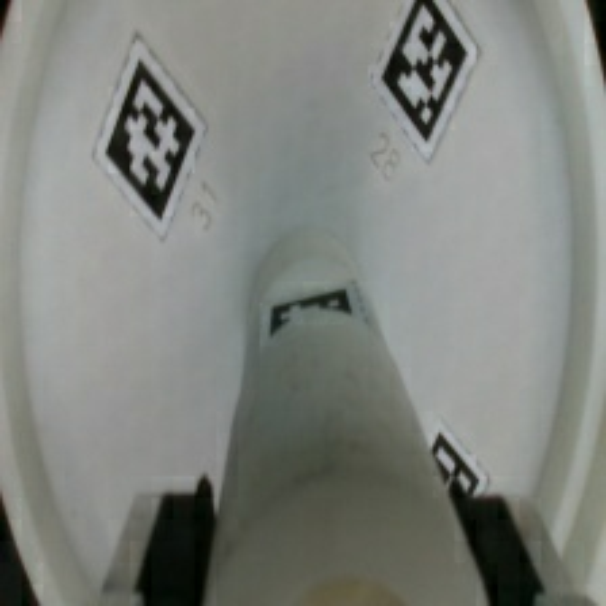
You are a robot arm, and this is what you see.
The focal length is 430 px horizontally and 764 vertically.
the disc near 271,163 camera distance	139 millimetres.
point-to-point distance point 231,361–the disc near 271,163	41 millimetres.
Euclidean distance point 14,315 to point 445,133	143 millimetres.
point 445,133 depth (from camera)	141 millimetres.
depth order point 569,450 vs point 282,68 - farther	Point 569,450.
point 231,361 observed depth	148 millimetres.
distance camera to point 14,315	136 millimetres.
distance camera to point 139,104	133 millimetres.
